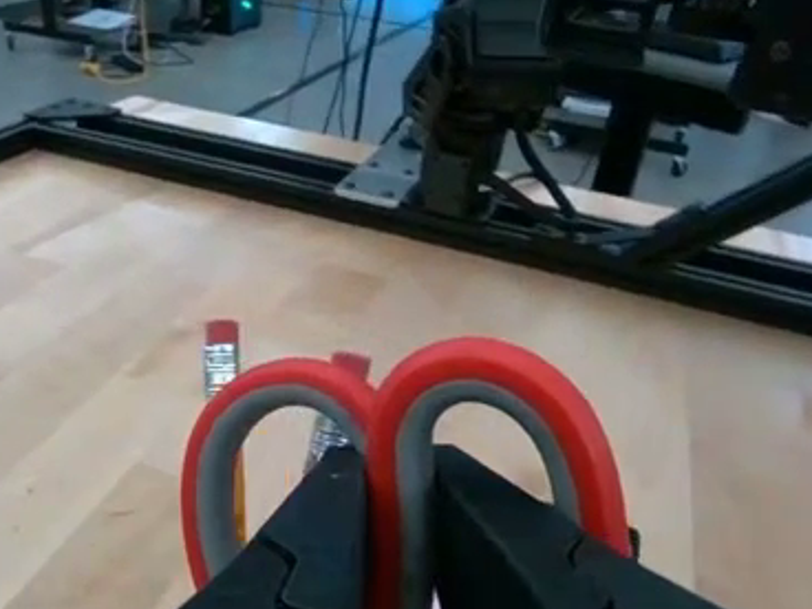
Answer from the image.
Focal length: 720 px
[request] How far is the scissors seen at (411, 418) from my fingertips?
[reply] The fingertips are 15 mm from the scissors seen at (411, 418).
